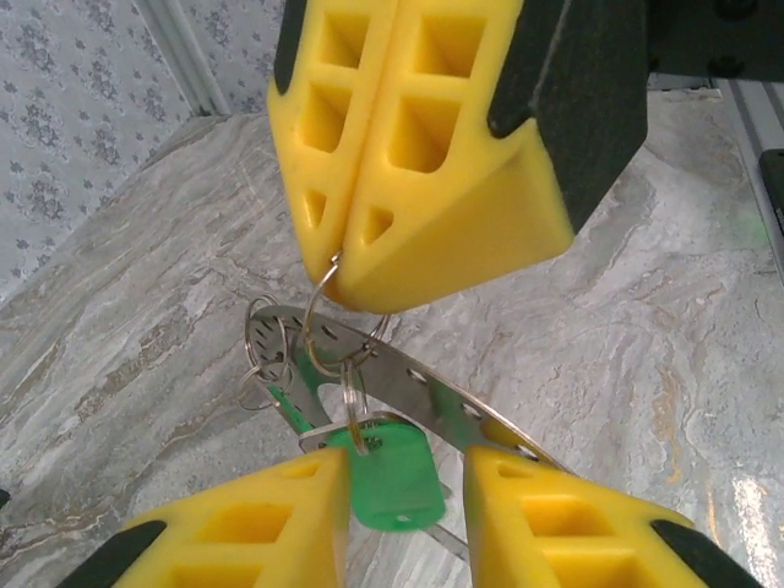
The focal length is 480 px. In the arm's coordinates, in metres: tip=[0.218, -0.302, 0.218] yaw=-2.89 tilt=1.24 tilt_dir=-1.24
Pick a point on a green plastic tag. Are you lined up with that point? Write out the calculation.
Green plastic tag: at (396, 484)
Going straight down, the gripper lands at: (417, 502)
Gap right in the image ≈ -0.004 m
Gap up in the image ≈ 0.004 m
Image right, in the arm's axes = (cos(yaw), sin(yaw)) = (cos(-2.89), sin(-2.89)) = (-0.969, -0.249)
Image up, in the arm's axes = (-sin(yaw), cos(yaw)) = (0.249, -0.969)
Move = gap right × image right + gap up × image up = -0.004 × (-0.969, -0.249) + 0.004 × (0.249, -0.969) = (0.005, -0.003) m
Target = tip + move = (0.218, -0.302) + (0.005, -0.003) = (0.223, -0.305) m
Length of the move = √(0.005² + (-0.003)²) = 0.006 m
Lined up (within 0.02 m)? 0.006 < 0.02, so yes
